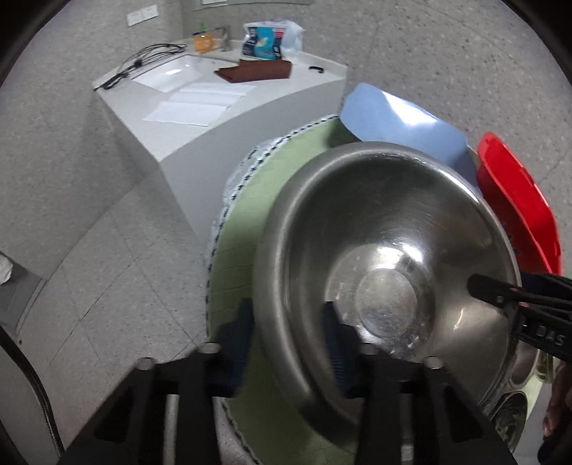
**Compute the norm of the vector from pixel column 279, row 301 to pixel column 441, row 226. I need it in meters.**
0.176m

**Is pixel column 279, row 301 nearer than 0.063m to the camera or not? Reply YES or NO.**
NO

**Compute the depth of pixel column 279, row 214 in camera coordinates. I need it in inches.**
4.5in

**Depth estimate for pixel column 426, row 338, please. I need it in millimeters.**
174mm

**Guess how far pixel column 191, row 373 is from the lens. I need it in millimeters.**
62mm

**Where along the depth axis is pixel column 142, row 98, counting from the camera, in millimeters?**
494mm

